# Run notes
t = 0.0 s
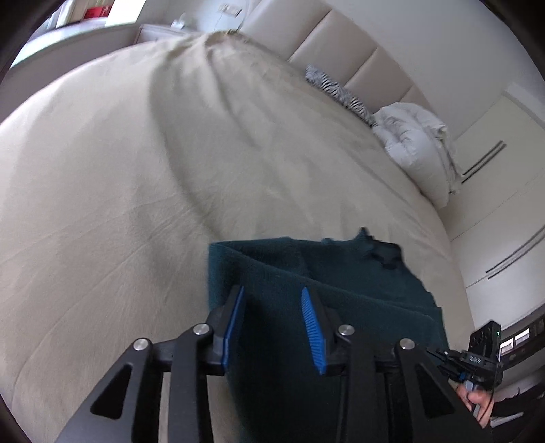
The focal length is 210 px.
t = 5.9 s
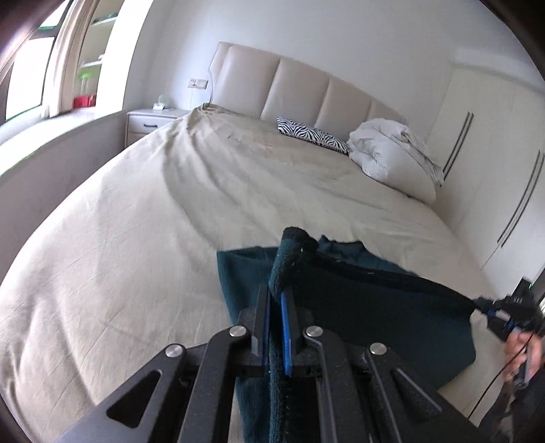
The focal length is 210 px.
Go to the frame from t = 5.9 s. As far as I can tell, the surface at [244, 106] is one thousand four hundred two millimetres from the camera.
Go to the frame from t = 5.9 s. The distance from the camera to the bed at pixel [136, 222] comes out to two hundred seventy-four millimetres.
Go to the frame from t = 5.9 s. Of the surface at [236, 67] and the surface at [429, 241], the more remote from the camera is the surface at [236, 67].
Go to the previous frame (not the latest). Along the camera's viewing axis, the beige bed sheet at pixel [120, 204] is one hundred three millimetres out.
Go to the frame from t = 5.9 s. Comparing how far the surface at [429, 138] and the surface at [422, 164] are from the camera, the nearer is the surface at [422, 164].
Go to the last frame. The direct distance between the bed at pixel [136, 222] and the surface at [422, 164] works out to one thousand four hundred fifty-nine millimetres.
